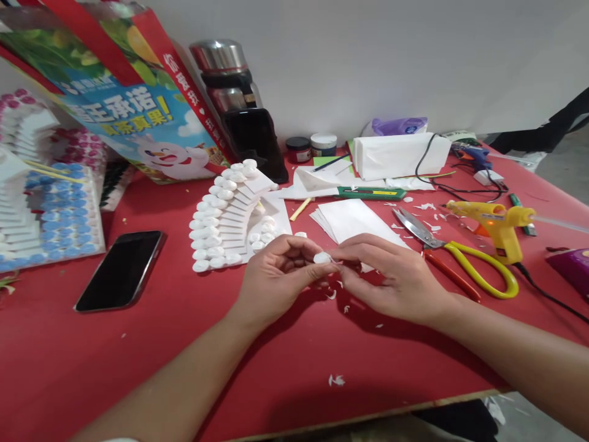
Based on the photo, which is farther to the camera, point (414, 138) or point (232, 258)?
point (414, 138)

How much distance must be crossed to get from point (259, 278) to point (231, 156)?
342mm

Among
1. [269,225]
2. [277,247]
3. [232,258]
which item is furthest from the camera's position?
[269,225]

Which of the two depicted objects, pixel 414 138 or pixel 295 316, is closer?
pixel 295 316

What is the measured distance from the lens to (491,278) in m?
0.224

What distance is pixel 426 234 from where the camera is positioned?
277 millimetres

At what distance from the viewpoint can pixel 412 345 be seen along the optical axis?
0.193 m

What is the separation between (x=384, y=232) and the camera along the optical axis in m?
0.290

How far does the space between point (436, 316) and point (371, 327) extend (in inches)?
3.40

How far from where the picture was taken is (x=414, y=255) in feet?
0.518

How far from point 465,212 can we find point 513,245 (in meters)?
0.078

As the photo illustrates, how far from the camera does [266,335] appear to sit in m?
0.228

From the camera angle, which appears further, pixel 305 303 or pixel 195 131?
pixel 195 131

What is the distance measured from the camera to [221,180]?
1.006ft

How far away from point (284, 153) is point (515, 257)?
470 mm

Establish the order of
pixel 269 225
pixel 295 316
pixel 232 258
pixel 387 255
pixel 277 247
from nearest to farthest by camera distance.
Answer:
pixel 387 255, pixel 277 247, pixel 295 316, pixel 232 258, pixel 269 225

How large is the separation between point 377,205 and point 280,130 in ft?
1.030

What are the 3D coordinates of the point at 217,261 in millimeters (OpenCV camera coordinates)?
(-108, 76, 284)

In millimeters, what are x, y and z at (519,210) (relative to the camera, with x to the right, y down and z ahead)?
(263, -17, 193)

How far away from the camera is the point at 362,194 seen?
1.131ft

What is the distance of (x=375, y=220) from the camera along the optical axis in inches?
12.19

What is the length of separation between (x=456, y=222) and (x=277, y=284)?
0.316 meters

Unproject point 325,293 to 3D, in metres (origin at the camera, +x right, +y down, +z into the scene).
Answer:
(0.041, 0.125, 0.246)
